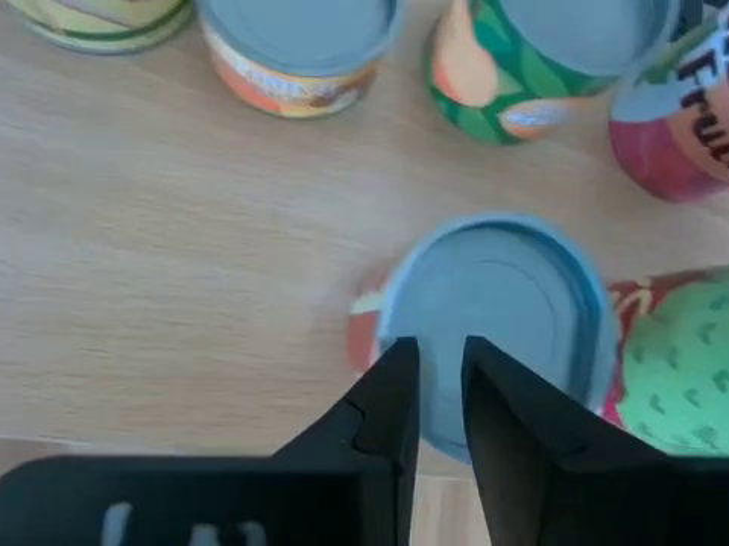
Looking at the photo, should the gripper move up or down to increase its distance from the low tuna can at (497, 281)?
Down.

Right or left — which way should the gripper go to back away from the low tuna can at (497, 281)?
Left.

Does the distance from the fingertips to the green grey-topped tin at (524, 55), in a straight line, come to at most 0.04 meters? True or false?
False.

